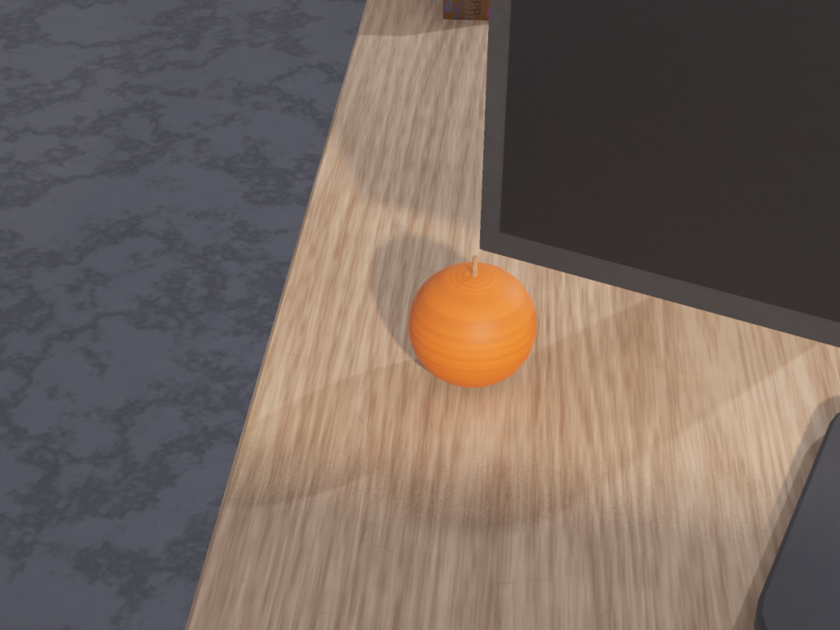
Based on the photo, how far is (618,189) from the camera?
540mm

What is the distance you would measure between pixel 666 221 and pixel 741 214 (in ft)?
0.098

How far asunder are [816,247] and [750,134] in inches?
1.93

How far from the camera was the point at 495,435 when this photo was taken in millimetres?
633

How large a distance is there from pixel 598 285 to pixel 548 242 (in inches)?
6.67

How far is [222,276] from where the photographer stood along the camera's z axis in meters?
2.098

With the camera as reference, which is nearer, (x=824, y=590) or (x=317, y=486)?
(x=824, y=590)

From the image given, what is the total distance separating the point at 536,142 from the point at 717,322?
0.669ft

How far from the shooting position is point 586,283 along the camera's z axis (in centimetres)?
73.3

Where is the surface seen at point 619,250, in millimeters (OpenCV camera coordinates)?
(79, -25, 554)

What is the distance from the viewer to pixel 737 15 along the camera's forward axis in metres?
0.482

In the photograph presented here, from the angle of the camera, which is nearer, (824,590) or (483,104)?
(824,590)

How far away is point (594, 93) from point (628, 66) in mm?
18

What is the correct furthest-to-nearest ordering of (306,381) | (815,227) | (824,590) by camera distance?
(306,381), (824,590), (815,227)

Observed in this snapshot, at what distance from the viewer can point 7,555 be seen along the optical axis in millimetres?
1625

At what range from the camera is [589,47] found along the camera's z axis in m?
0.514

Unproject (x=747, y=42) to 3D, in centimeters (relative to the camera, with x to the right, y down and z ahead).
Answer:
(11.3, -9.4, 48.5)

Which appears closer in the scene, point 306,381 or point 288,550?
point 288,550

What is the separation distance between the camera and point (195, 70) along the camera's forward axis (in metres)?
2.667

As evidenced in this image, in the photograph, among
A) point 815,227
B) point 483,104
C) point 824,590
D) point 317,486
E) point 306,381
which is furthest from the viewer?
point 483,104

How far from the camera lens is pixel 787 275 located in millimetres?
526

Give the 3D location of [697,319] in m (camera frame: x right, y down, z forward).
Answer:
(0.140, 0.002, 0.708)

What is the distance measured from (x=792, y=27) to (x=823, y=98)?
2.7 cm
